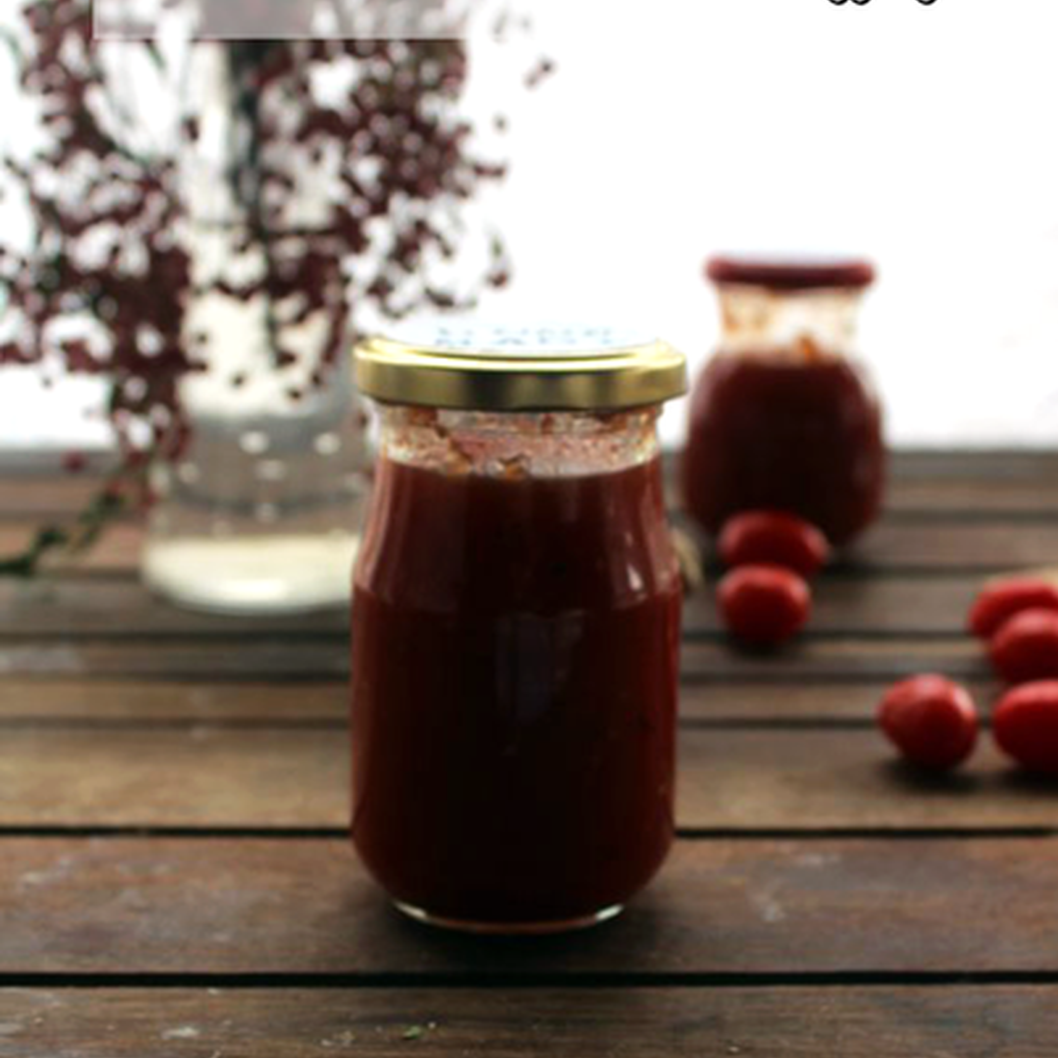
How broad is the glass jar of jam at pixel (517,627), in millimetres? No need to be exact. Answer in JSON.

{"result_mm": 63}

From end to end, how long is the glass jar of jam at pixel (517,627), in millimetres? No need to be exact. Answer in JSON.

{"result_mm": 116}

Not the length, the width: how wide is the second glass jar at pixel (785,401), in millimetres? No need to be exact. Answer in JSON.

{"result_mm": 72}

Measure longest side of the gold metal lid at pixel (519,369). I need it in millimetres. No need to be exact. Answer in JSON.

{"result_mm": 64}

